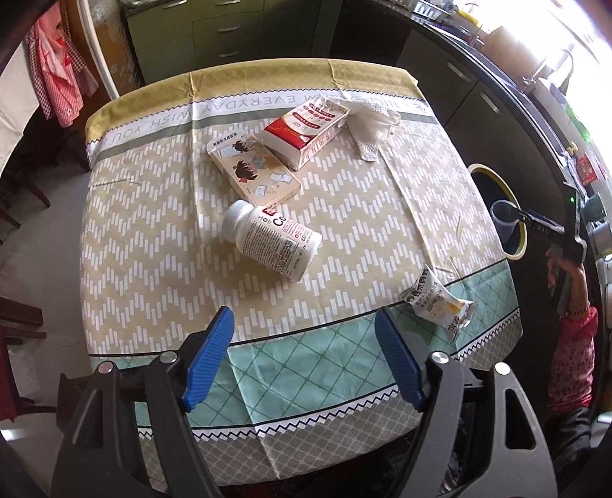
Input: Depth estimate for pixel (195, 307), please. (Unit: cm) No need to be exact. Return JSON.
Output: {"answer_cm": 21}
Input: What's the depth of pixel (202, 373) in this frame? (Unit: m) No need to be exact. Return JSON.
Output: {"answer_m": 0.08}
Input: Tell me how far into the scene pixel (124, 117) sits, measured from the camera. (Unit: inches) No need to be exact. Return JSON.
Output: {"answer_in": 10}
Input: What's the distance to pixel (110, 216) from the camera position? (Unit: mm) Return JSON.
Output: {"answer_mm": 218}
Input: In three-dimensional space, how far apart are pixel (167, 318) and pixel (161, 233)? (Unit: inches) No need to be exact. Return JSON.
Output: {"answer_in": 4}
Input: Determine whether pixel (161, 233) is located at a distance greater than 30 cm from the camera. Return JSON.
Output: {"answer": false}
